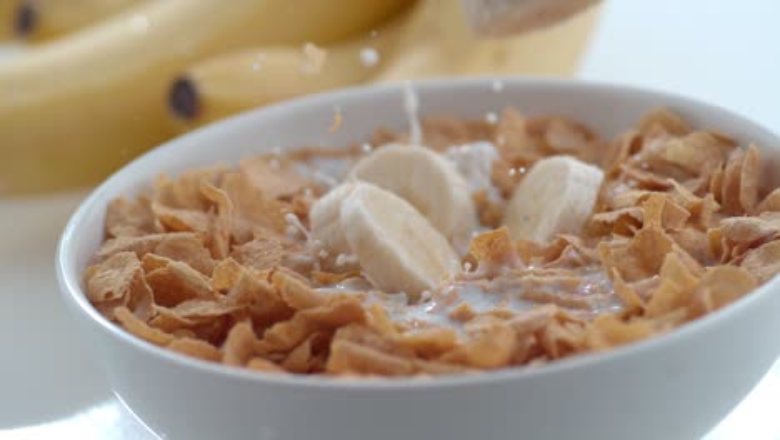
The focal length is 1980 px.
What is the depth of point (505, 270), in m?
0.45
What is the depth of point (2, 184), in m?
0.66
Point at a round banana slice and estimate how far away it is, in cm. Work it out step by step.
Position in the image: (422, 185)
Edge pixels: (372, 154), (475, 220)
Size in pixels = √((475 - 372)² + (220 - 154)²) = 122 px
Actual size ≈ 3.2 cm
Depth = focal length × actual size / size in pixels = 1980 × 3.2 / 122 = 51.9 cm
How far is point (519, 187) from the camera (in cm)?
51.4
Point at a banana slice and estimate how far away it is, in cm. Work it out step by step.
Position in the image: (384, 237)
Edge pixels: (320, 199), (447, 275)
Size in pixels = √((447 - 320)² + (275 - 199)²) = 148 px
Actual size ≈ 3.5 cm
Depth = focal length × actual size / size in pixels = 1980 × 3.5 / 148 = 46.8 cm
